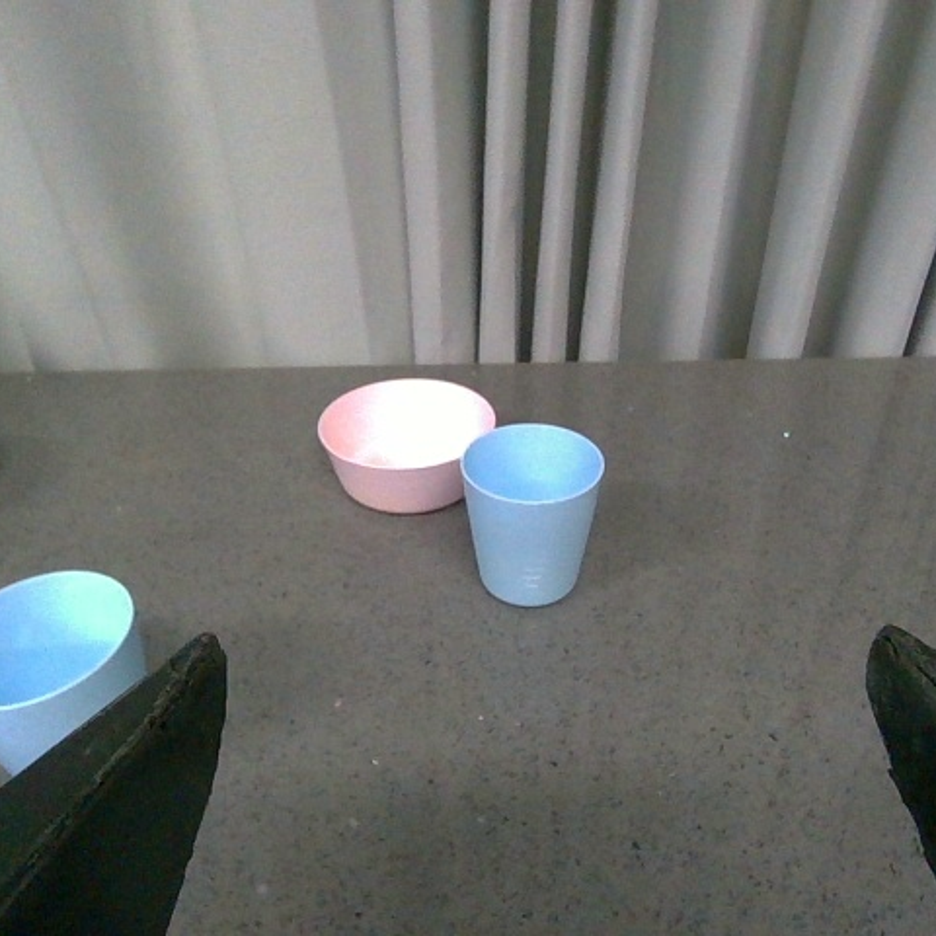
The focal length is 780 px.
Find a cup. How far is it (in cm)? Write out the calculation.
Location: (529, 472)
Opposite edges: (501, 597), (542, 426)
Apparent size = sqrt((542 - 501)^2 + (597 - 426)^2) = 176 px
Physical size: about 10.0 cm
Distance = focal length * physical size / apparent size = 780 * 10.0 / 176 = 44.3 cm
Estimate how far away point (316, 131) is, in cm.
58.6
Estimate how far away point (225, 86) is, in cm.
57.1
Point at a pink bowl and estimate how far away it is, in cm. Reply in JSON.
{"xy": [394, 437], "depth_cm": 57.7}
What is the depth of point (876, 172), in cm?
63.0
